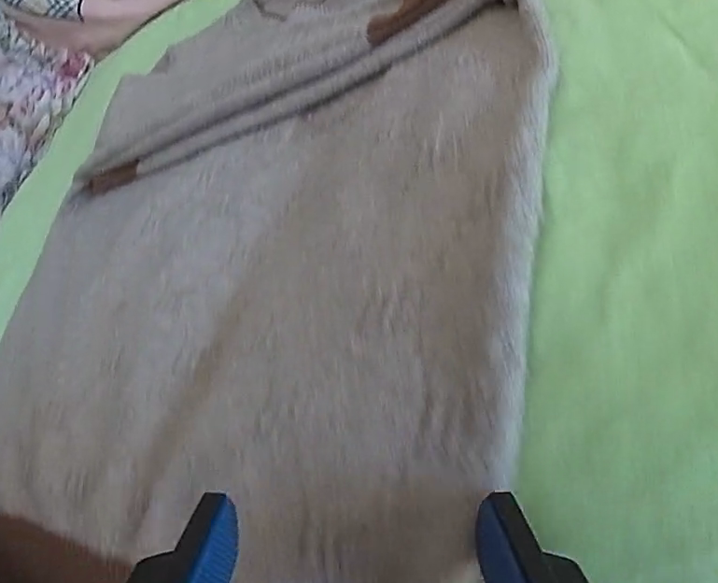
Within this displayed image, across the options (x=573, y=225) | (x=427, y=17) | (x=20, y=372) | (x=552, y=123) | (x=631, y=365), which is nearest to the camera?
(x=631, y=365)

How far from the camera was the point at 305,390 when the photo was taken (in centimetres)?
18.3

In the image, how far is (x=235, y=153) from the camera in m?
0.37

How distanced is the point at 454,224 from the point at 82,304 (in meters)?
0.28

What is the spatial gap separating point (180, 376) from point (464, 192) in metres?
0.15

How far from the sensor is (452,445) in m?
0.14

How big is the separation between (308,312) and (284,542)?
0.09 meters

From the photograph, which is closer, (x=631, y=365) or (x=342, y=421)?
(x=631, y=365)

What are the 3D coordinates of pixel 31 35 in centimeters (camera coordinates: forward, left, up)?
(80.0, 55.3, 45.5)

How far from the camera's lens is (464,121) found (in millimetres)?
218

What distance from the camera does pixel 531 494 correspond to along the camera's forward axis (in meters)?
0.13

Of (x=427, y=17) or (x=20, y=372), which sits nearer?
(x=427, y=17)

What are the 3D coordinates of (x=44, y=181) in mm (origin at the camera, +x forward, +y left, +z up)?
(683, 421, 158)

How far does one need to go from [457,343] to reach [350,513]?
0.178 ft

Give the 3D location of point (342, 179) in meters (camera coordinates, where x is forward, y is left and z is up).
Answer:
(0.261, 0.008, 0.052)

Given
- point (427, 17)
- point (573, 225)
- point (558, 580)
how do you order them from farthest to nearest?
point (427, 17) > point (573, 225) > point (558, 580)

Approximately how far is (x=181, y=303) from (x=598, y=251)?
210 millimetres

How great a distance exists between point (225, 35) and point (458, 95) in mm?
397

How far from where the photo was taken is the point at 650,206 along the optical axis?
0.15 m

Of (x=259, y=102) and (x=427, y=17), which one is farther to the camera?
(x=259, y=102)

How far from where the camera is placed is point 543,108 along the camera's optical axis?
193 millimetres

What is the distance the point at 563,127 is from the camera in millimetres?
189

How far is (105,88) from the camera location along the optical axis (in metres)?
0.72
